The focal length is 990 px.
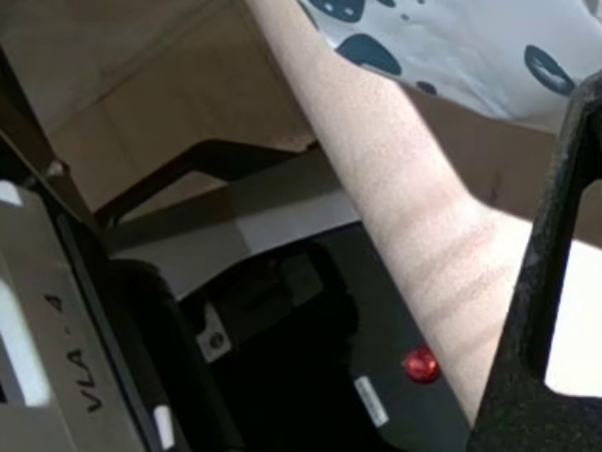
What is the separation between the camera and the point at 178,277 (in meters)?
0.948

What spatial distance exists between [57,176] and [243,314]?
389 mm

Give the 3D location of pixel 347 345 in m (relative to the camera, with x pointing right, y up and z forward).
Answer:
(0.043, -0.101, 0.874)

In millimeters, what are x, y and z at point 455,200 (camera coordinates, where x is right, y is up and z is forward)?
(43, 7, 278)

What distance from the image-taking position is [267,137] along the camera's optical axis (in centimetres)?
123.7

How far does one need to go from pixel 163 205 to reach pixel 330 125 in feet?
2.353

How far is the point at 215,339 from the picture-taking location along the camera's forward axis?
0.947m

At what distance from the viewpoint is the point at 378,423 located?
32.76 inches

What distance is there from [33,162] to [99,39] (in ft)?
2.868

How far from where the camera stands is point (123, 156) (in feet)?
4.394

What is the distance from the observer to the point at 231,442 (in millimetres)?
603

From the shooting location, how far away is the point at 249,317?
93.0 centimetres

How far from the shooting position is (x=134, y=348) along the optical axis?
53.7 centimetres

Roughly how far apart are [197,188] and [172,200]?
0.029 meters

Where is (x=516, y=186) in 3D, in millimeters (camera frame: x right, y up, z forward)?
(59, 10, 269)

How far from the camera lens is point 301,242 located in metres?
0.907

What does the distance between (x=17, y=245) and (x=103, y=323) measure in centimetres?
5.6
